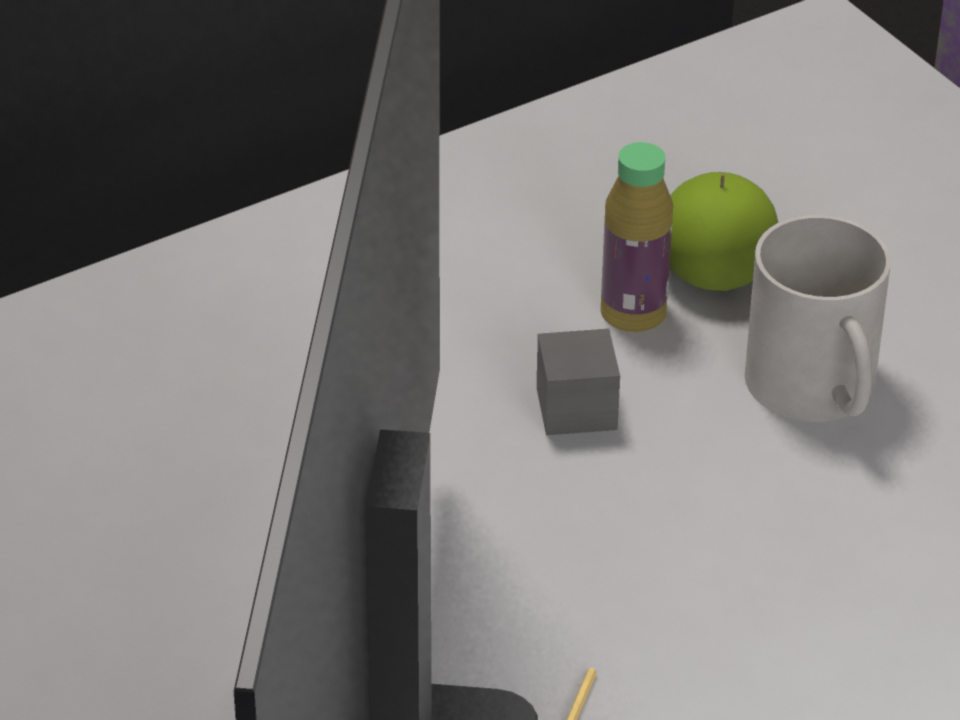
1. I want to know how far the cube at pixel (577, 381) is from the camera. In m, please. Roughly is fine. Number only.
1.8
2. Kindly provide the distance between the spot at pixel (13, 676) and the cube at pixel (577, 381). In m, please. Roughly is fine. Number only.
0.4
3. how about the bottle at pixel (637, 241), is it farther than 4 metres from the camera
no
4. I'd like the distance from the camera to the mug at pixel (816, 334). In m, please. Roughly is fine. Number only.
1.8
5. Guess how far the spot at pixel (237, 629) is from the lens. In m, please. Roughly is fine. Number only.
1.7
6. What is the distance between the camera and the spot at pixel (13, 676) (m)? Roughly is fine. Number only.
1.7
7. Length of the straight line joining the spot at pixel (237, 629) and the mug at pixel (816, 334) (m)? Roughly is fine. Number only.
0.4
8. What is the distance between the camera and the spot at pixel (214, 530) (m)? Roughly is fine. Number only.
1.8
